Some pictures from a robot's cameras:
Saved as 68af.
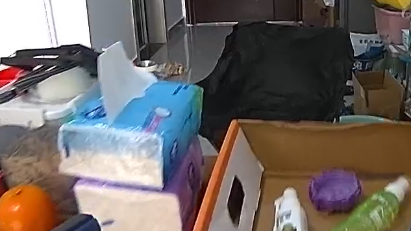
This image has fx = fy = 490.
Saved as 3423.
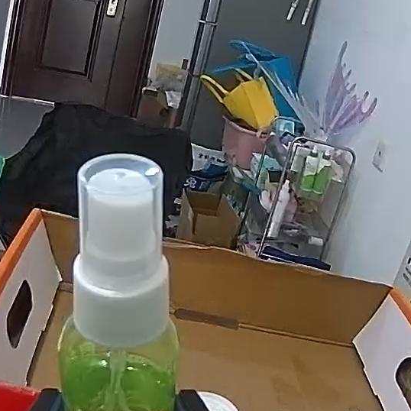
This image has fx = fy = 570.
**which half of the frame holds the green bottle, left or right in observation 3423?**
left

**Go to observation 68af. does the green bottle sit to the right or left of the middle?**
right

